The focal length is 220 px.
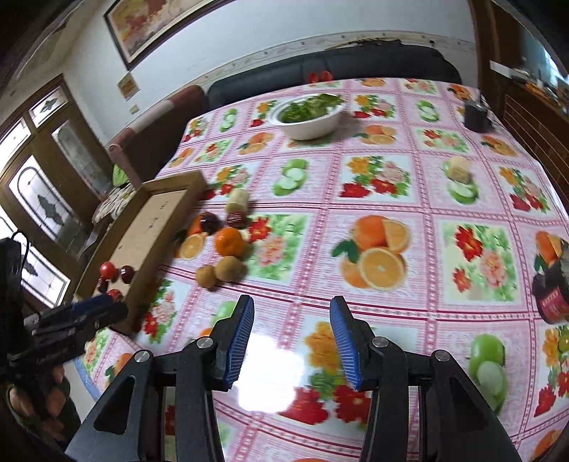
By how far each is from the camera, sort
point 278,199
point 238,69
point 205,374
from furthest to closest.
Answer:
point 238,69, point 278,199, point 205,374

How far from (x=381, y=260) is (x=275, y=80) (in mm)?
1511

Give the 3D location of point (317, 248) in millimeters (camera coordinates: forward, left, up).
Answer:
(230, -28, -4)

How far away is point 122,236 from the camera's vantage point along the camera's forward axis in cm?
37.5

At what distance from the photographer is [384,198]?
0.800 ft

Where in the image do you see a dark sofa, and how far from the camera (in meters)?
[355,67], 0.980 meters

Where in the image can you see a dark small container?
(476,113)

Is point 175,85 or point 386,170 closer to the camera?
point 386,170

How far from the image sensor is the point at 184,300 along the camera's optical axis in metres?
0.237

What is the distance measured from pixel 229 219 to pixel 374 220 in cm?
17.9

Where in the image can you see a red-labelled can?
[553, 295]

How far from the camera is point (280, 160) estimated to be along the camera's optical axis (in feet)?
1.165

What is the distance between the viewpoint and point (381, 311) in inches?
6.70

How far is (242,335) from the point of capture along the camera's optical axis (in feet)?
0.298

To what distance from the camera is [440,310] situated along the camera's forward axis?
0.495 feet

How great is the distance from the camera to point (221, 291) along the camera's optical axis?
231mm

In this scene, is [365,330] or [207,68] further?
[207,68]

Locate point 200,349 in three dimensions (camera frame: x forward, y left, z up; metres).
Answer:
(0.072, 0.034, -0.040)

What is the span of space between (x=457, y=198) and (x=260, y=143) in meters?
0.375

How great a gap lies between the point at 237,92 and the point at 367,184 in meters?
1.546

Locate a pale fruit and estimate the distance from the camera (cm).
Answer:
(460,167), 20.6 cm
